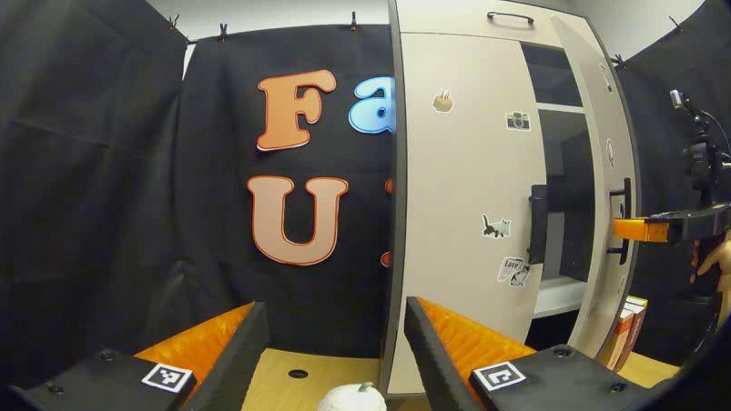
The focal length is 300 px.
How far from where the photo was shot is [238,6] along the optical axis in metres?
1.52

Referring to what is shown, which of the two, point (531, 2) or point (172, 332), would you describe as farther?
point (172, 332)

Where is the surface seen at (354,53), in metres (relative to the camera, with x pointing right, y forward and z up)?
(-0.028, 0.955, 0.646)

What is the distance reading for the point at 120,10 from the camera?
0.43m

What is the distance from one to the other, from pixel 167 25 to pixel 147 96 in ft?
1.24

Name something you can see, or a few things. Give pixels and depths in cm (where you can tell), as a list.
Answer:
- white lidded cup (350, 410)
- beige double-door shoe cabinet (480, 16): 48.2 cm
- black handle (536, 235): 42.4 cm

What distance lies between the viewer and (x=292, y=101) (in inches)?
37.20

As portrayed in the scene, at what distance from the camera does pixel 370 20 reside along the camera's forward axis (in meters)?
0.98

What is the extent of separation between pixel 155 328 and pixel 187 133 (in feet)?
2.56

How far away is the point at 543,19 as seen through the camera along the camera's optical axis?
470 millimetres

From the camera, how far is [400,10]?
1.631ft

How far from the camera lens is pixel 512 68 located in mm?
470

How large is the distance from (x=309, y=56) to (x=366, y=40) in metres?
0.24

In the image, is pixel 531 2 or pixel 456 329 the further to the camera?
pixel 531 2

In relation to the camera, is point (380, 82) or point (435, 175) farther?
point (380, 82)

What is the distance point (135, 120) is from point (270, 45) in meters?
0.65

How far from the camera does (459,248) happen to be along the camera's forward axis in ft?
1.55

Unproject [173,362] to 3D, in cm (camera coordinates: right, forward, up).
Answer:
(-6.9, 7.8, -7.2)
